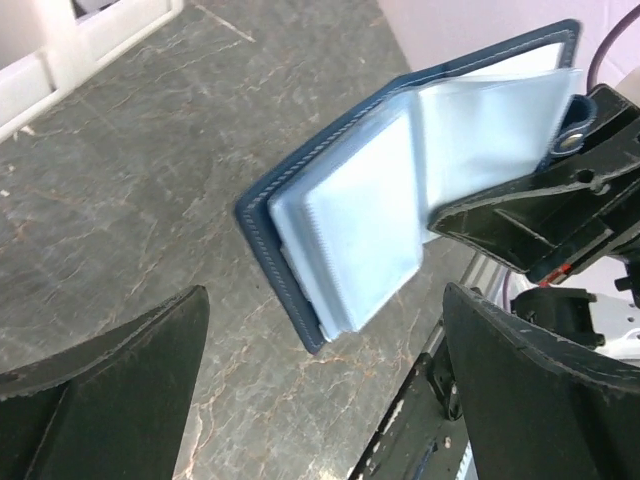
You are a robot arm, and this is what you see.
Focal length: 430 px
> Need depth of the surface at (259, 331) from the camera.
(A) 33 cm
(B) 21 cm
A
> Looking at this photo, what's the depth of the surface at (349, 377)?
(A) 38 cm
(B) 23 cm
A
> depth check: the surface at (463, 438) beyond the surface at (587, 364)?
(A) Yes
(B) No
A
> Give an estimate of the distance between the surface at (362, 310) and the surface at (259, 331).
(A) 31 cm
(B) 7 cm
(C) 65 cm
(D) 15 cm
D
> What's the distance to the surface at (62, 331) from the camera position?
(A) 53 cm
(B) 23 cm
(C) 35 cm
B
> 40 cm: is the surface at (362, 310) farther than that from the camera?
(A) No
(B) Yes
A
